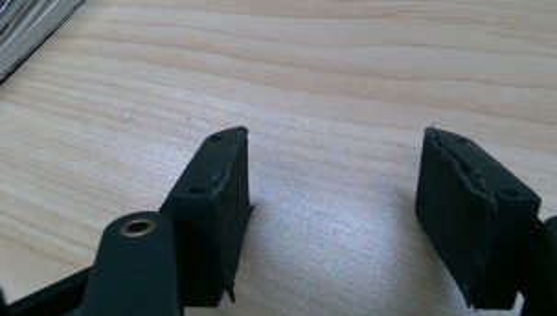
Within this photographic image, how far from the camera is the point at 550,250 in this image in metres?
0.062

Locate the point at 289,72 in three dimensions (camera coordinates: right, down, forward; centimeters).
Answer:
(0.4, -3.0, 13.8)

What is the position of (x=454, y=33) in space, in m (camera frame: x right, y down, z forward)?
(0.067, -0.047, 0.145)

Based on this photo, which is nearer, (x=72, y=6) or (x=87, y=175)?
(x=87, y=175)

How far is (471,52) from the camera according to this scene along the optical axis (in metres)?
0.140

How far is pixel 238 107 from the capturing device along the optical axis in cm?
13.1

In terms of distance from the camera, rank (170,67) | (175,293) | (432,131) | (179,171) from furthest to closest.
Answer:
(170,67)
(179,171)
(432,131)
(175,293)

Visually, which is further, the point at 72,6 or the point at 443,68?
the point at 72,6

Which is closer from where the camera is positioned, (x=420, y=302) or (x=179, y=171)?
(x=420, y=302)

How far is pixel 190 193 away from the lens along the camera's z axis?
0.239 feet

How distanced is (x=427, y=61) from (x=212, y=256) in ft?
0.346

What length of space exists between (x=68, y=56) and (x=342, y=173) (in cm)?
10.8

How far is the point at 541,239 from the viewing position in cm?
6.6

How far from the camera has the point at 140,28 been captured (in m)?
0.154

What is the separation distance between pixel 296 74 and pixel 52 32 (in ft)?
0.315

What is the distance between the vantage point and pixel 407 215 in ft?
0.352

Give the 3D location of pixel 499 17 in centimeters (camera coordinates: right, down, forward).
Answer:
(8.6, -5.5, 14.9)

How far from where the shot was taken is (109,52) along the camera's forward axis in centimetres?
14.8

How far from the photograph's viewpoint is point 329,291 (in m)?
0.098

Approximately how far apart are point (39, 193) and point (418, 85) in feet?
0.398

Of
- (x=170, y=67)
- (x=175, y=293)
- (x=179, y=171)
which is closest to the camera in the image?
(x=175, y=293)
